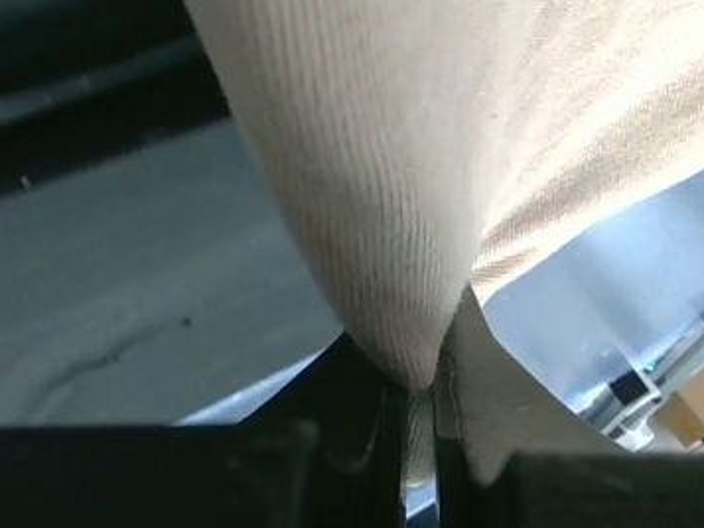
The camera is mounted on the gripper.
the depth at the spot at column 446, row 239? It's 10.4 cm away.
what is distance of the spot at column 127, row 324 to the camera About 17.0 cm.
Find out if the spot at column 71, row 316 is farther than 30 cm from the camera No
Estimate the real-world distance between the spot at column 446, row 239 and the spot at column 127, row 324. roughly 9.1 cm
